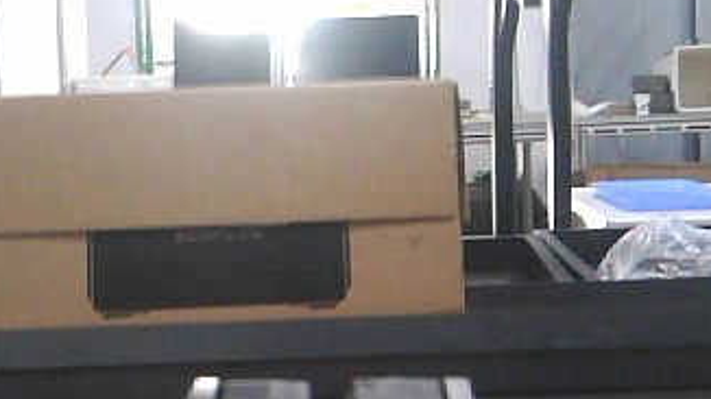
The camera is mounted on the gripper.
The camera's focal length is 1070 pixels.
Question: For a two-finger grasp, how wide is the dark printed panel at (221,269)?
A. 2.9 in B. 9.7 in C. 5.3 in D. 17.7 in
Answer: A

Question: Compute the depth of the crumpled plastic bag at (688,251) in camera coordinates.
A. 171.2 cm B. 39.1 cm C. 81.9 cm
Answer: A

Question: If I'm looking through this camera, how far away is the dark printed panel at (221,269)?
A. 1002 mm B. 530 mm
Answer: A

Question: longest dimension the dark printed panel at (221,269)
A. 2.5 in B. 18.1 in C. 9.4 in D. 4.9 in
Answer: C

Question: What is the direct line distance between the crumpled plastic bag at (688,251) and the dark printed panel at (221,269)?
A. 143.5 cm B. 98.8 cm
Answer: B

